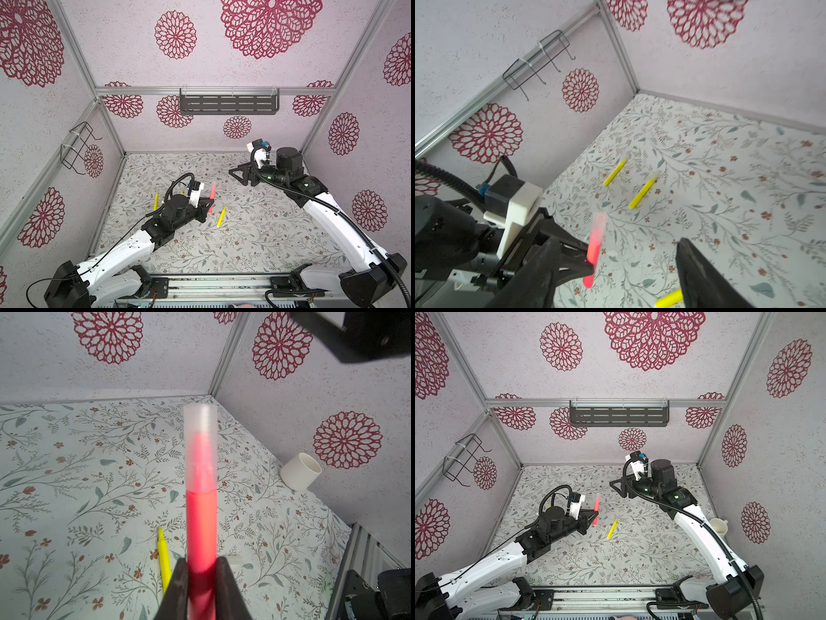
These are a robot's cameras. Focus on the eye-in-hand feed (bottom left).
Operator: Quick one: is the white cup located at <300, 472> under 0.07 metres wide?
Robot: nope
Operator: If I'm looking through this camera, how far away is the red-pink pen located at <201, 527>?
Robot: 0.08 metres
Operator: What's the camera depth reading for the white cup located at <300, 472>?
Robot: 0.53 metres
